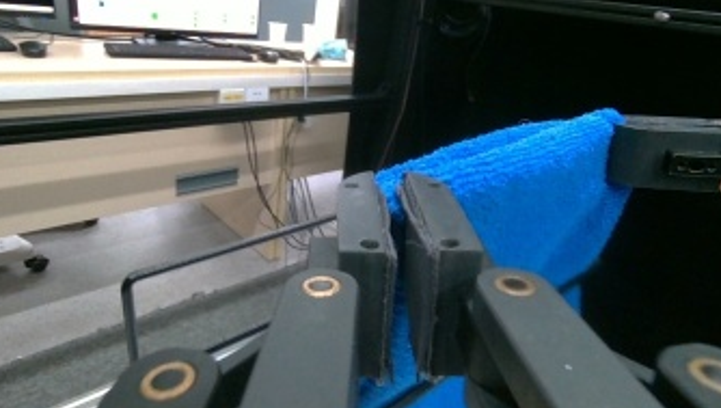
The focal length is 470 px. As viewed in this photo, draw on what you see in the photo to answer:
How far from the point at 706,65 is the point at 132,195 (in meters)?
1.43

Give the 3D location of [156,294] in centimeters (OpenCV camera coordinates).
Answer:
(-66.3, 29.4, 149.4)

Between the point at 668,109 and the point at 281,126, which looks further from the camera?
the point at 281,126

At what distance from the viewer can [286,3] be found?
4292mm

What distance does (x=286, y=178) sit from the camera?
5.372 feet

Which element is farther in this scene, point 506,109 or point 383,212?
point 506,109

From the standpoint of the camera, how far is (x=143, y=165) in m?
1.29

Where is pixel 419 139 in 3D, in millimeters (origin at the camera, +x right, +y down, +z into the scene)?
(187, -207, 1493)

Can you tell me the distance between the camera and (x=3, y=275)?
1.45 metres

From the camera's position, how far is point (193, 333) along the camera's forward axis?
1.37m

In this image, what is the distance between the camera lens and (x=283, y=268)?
173.3 centimetres

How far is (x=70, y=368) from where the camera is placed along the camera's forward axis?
46.37 inches

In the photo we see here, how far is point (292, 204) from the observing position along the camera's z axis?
176.4cm

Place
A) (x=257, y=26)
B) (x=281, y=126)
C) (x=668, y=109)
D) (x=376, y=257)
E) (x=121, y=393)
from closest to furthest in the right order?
1. (x=121, y=393)
2. (x=376, y=257)
3. (x=668, y=109)
4. (x=281, y=126)
5. (x=257, y=26)

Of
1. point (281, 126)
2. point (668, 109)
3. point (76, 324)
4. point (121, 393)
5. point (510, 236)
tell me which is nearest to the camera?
point (121, 393)

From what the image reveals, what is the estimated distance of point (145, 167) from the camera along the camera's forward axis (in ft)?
4.26

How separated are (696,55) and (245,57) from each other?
1.21 metres

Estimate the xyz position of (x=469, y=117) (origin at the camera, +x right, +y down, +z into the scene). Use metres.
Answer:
(0.336, -0.269, 1.456)

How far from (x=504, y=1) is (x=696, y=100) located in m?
0.50

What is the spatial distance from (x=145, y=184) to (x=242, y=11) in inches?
28.54

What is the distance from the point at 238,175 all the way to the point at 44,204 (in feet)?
1.83

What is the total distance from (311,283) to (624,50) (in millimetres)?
1246

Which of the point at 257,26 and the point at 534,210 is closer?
the point at 534,210
